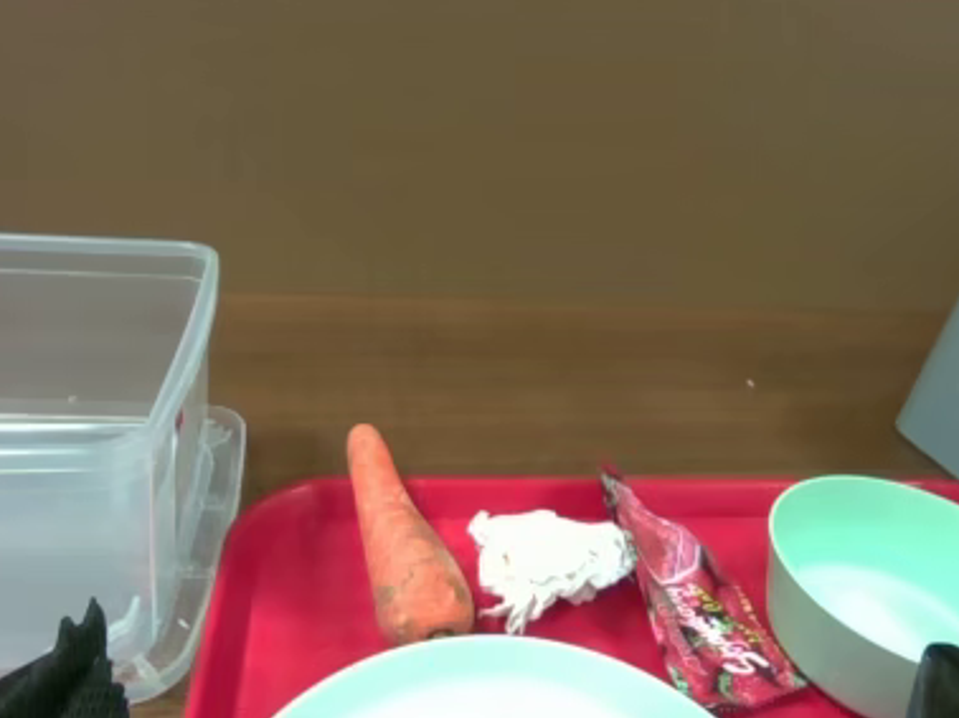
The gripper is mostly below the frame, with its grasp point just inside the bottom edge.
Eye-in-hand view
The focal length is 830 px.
Prompt: How far is the carrot at [417, 579] from me, looking through this camera in cm?
Response: About 31.3 centimeters.

Prompt: What's the left-right separation from the fingertips to the carrot at [417, 579] in cm?
Response: Probably 3.8 centimeters to the left.

Prompt: How far off are the gripper fingertips from the red snack wrapper at [731, 671] in cm?
Response: I estimate 25.5 centimeters.

Prompt: The white tissue at [551, 556], relative to the gripper: left side or right side?
Response: right

